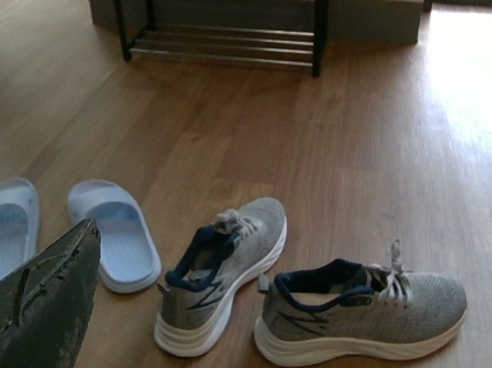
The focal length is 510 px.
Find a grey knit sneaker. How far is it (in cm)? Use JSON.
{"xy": [338, 308], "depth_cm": 57.8}
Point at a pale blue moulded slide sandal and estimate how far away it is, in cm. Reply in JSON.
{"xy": [129, 256], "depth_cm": 71.4}
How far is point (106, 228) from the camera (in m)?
0.746
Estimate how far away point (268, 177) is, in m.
0.897
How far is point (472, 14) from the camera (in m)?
1.556
